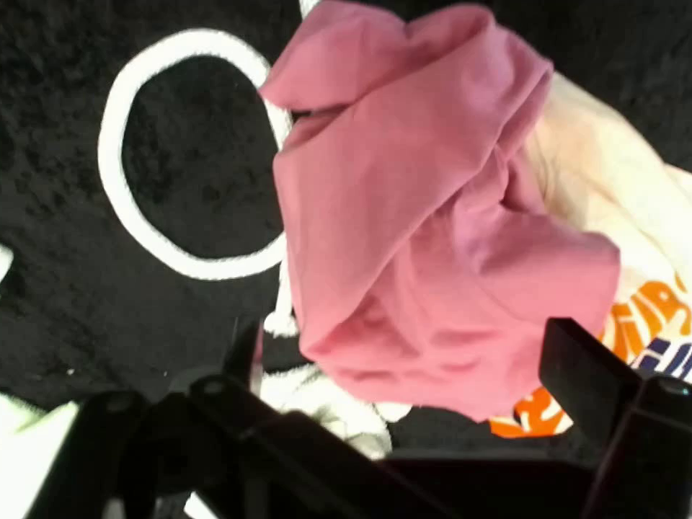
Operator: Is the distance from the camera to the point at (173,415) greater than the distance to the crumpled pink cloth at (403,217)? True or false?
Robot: False
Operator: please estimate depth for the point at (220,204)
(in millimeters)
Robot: 336mm
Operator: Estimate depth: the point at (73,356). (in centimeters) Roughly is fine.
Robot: 38cm
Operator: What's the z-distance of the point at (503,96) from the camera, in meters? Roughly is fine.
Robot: 0.23m
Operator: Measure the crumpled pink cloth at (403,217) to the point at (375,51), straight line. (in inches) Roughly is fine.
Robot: 3in
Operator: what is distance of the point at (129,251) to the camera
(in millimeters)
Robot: 348mm
